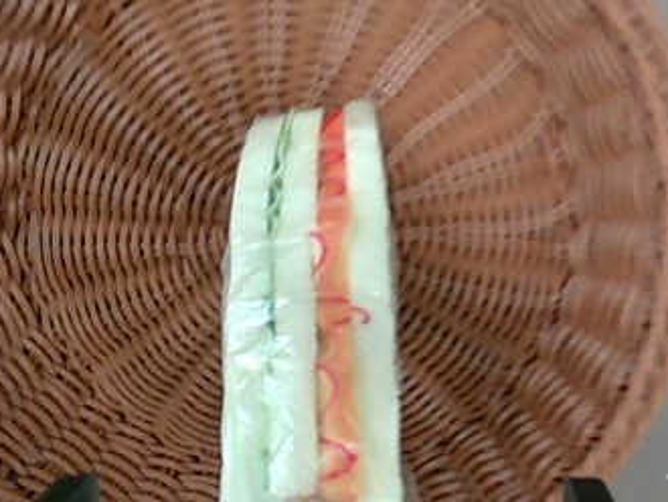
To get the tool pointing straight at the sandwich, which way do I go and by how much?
left by 0.012 meters, up by 0.006 meters
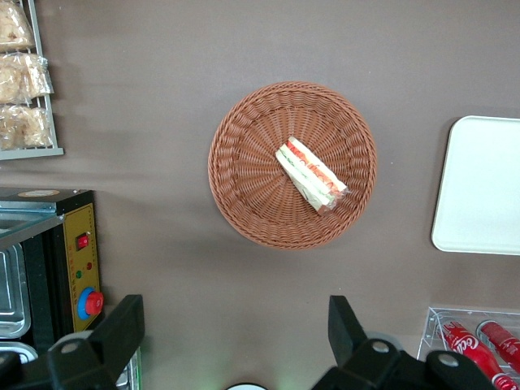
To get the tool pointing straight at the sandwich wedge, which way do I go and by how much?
right by 0.094 meters, up by 0.034 meters
